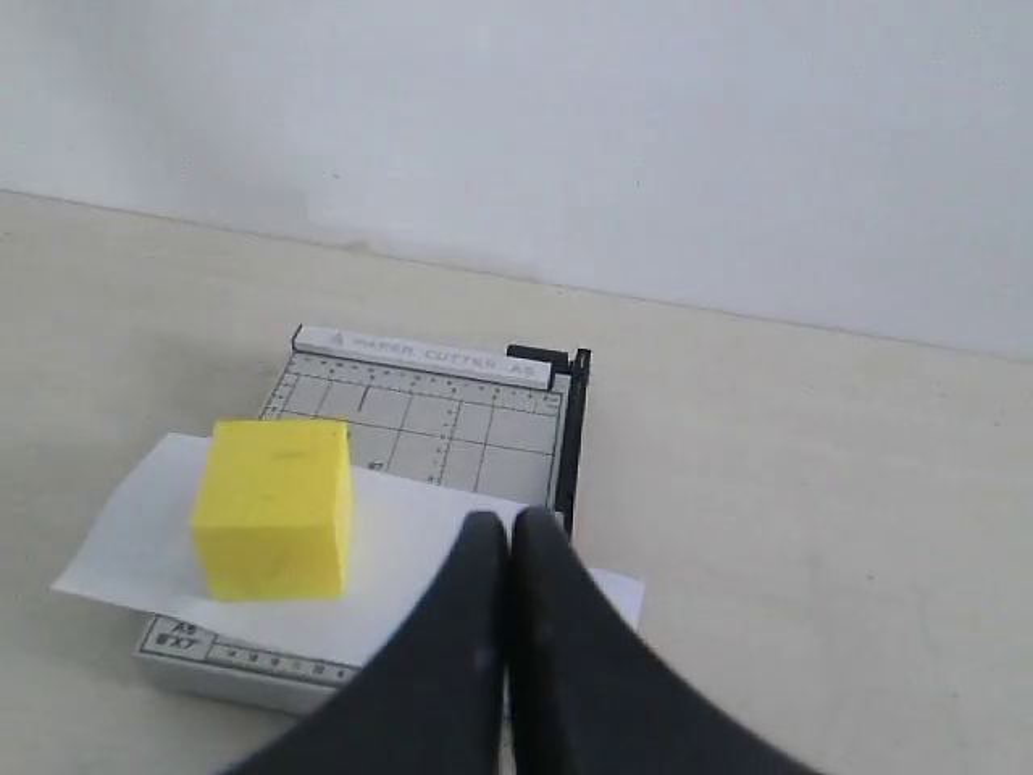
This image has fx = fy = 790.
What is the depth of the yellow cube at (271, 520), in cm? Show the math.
Real span: about 8.2 cm
Endpoints: (271, 420), (271, 598)
Span in the image = 598 - 420 = 178 px
Depth = focal length * real span / span in the image = 790 * 8.2 / 178 = 36.4 cm
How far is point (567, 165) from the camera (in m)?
0.553
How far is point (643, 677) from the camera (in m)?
0.074
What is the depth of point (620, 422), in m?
0.525
